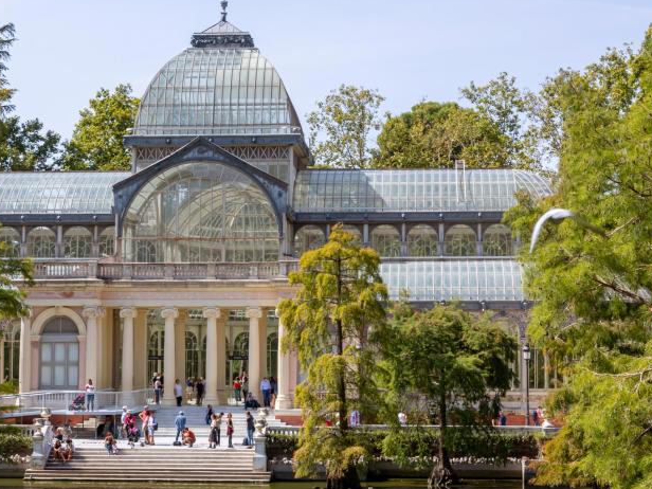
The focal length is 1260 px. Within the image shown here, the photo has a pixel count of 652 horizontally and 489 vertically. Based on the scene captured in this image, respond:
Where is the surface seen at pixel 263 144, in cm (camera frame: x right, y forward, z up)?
(-292, 5812, 463)

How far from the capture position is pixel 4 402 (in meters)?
49.6

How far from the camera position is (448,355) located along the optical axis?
40698 millimetres

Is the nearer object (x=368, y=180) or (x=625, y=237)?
(x=625, y=237)

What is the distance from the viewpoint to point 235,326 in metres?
61.8

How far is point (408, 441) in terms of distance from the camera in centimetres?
4065

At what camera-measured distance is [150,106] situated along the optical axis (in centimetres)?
5885

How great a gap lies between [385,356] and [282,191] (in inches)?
669

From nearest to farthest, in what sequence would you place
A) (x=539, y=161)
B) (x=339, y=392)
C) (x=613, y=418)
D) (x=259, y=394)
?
(x=613, y=418) < (x=339, y=392) < (x=259, y=394) < (x=539, y=161)

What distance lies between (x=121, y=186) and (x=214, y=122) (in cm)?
558

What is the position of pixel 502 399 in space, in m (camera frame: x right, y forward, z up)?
(7.04, 50.77, -6.20)

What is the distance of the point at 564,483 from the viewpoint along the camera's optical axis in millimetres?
38234

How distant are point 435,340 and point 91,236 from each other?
2386 centimetres

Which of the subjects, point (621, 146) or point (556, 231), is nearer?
point (621, 146)

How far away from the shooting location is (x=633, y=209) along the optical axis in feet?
81.5

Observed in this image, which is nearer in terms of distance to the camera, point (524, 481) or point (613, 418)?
point (613, 418)

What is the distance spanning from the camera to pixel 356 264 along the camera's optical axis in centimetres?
4021

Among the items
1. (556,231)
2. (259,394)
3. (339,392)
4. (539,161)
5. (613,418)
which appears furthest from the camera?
(539,161)

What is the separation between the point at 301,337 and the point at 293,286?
539 inches

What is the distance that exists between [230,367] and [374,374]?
69.8 ft

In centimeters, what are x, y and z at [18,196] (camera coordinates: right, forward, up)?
(-1486, 6009, 233)

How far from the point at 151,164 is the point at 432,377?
2091 centimetres

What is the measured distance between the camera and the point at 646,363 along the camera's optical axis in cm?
2341
